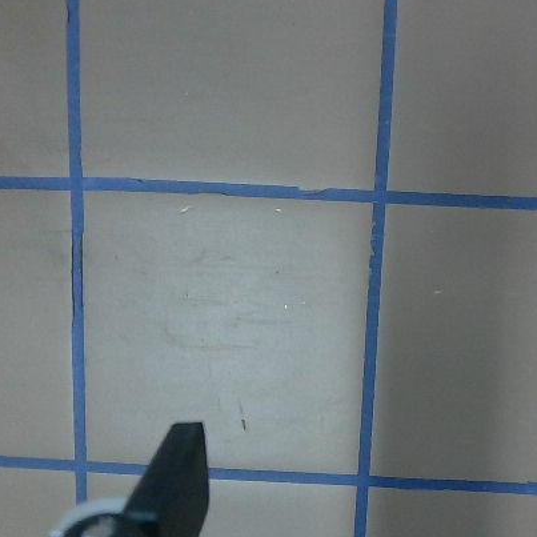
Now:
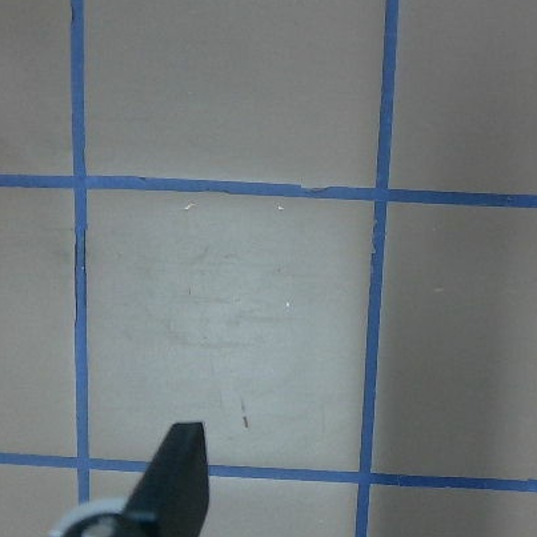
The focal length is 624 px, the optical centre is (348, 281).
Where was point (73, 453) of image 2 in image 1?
[71, 456]
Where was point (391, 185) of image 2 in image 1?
[389, 187]
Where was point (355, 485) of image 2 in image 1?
[353, 488]
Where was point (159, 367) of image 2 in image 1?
[156, 369]
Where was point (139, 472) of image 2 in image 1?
[137, 474]
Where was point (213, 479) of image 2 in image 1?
[212, 481]
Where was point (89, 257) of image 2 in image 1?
[86, 260]
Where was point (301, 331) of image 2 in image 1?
[299, 333]
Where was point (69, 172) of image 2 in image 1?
[66, 174]
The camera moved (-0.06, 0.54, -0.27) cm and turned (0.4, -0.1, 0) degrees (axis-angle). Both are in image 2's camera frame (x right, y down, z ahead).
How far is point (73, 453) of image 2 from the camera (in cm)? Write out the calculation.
Same point in image 1: (71, 456)
Lens distortion: small
With the camera's turn undone = (71, 456) rotated by (-0.4, 0.1, 0) degrees = (72, 461)
Parallax in y = 461 - 453 = 8 px, too small to triangulate
Depth by eye: about 53.0 cm
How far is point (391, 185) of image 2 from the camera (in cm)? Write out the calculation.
Same point in image 1: (389, 187)
Lens distortion: small
With the camera's turn undone = (389, 187) rotated by (-0.4, 0.1, 0) degrees = (390, 191)
Parallax in y = 191 - 185 = 6 px, too small to triangulate
Depth by eye: about 49.3 cm
